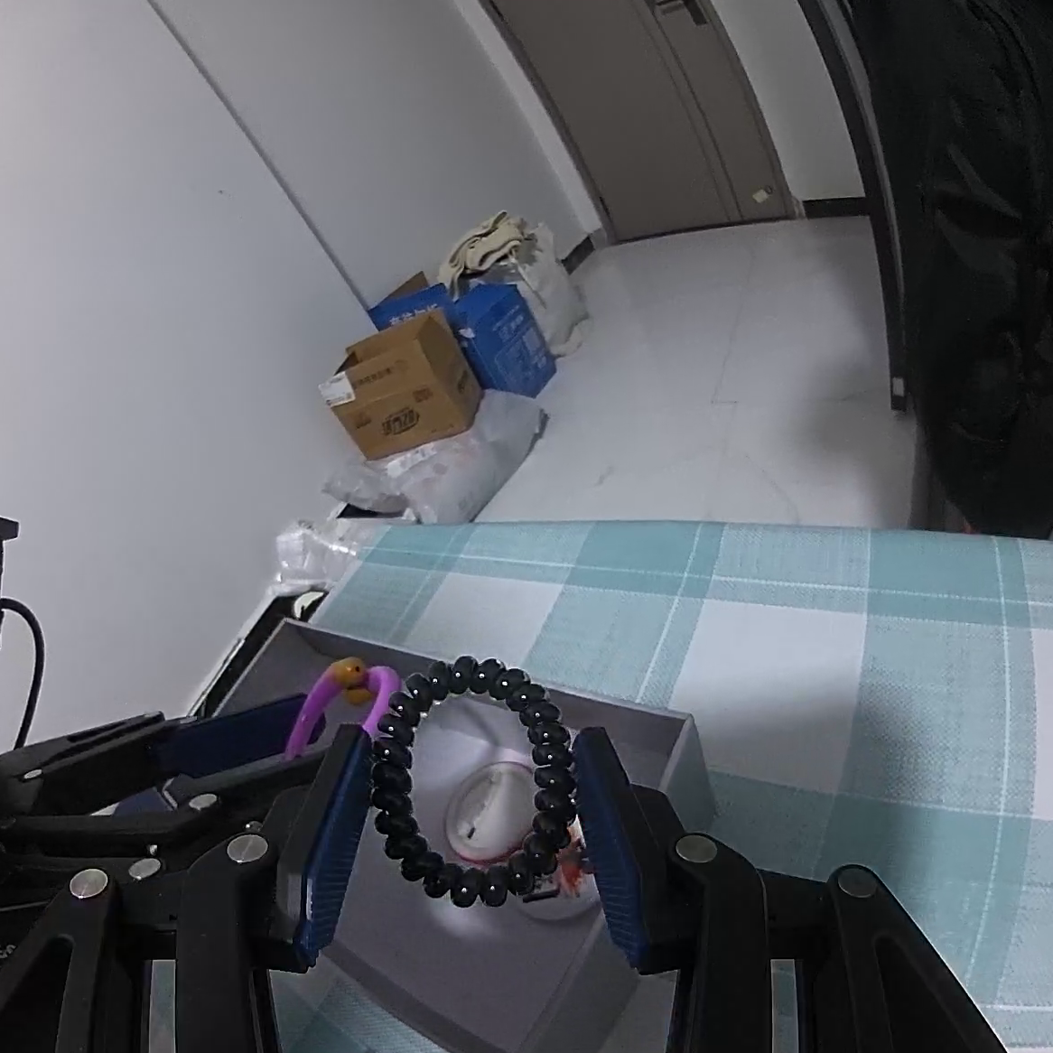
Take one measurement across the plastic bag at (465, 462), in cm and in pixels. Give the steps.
Real size ≈ 41.0 cm
Edge pixels: (376, 510), (543, 421)
Apparent size = √((543 - 376)² + (510 - 421)²) = 189 px
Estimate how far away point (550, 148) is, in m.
1.746
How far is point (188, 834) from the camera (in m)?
0.100
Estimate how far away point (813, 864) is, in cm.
13.2
